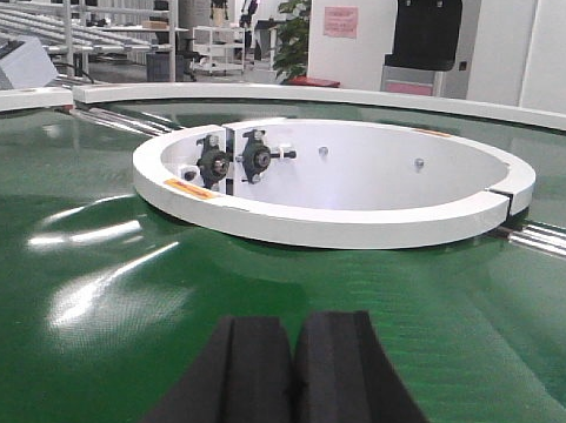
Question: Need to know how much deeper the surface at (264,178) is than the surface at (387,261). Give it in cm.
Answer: 52.0 cm

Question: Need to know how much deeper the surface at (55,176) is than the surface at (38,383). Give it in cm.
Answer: 43.9 cm

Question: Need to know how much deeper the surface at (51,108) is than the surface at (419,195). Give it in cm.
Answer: 21.1 cm

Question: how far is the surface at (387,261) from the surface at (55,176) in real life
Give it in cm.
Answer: 49.5 cm

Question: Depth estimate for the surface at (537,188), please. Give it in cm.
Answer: 91.7 cm

